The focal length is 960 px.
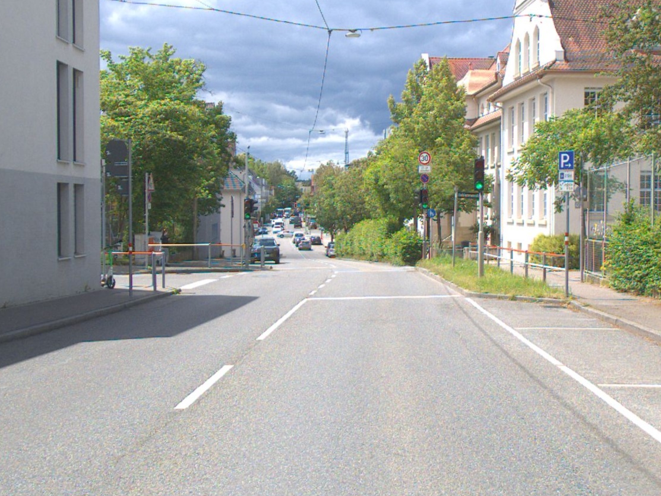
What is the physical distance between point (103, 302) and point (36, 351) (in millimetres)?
9280

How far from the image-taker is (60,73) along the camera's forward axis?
2421 centimetres

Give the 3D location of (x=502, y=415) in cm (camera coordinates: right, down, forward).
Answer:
(150, 140, 836)

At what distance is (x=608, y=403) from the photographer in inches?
353

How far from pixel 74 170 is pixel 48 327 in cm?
837

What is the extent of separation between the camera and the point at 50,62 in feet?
74.9

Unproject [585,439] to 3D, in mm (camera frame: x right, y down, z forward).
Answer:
(1973, 1408, 7358)

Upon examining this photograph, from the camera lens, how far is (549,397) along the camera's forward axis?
9.22 metres

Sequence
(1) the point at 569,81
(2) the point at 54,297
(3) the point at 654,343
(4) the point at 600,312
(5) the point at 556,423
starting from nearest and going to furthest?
(5) the point at 556,423 < (3) the point at 654,343 < (4) the point at 600,312 < (2) the point at 54,297 < (1) the point at 569,81

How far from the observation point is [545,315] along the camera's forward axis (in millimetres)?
19060

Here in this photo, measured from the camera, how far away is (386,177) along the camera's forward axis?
47.3 meters

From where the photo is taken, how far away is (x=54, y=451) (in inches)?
281

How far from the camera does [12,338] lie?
15.3m

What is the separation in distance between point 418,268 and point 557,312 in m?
19.8

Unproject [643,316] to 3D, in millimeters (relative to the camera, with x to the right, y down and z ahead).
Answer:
(5690, 1180, 17267)

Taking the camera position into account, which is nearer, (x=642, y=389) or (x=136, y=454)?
(x=136, y=454)

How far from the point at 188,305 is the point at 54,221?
372cm

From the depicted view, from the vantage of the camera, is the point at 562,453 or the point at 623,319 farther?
the point at 623,319

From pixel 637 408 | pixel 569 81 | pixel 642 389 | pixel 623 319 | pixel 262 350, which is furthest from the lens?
pixel 569 81

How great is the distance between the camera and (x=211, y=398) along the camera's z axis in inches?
367

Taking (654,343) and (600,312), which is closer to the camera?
(654,343)

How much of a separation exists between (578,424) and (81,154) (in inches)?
787

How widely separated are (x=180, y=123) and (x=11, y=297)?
2461 cm
